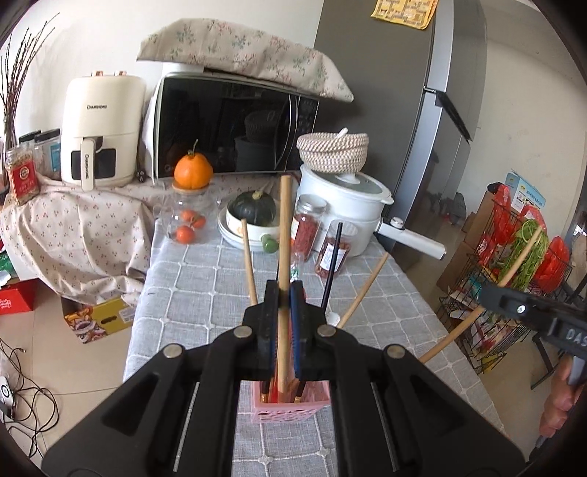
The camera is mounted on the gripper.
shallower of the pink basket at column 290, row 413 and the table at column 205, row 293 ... The pink basket.
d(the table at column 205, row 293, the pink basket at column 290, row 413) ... 10 inches.
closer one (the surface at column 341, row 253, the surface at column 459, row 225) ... The surface at column 341, row 253.
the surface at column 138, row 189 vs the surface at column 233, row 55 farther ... The surface at column 138, row 189.
